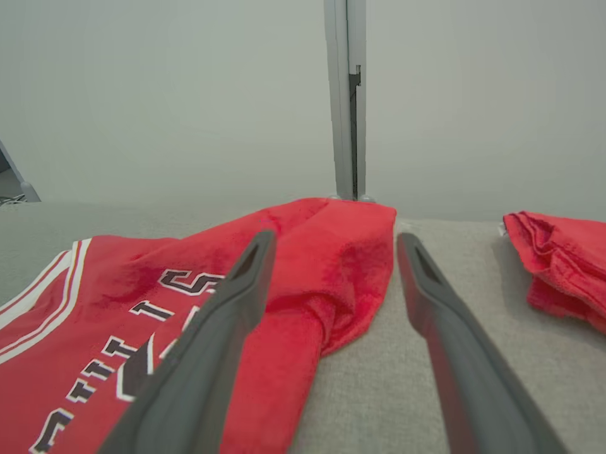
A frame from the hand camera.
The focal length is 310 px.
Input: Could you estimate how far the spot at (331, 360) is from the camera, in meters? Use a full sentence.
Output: The range from the camera to the spot at (331, 360) is 0.200m.
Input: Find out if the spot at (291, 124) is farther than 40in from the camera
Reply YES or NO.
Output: NO
